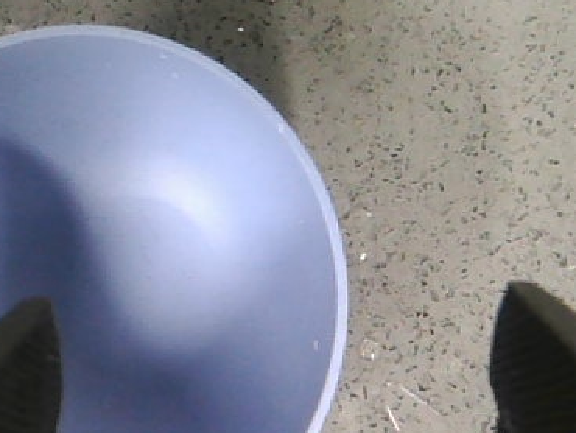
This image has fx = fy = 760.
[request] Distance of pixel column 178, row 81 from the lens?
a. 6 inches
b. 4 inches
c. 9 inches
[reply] c
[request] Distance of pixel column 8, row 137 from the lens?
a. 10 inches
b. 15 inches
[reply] a
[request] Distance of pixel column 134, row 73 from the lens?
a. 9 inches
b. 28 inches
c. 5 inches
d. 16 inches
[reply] a
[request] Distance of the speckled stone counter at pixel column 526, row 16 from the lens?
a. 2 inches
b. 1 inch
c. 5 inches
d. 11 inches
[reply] d
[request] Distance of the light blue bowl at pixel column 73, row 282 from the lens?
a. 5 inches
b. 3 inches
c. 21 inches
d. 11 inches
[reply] d
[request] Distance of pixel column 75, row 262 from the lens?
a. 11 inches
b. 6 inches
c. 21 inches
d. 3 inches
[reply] a
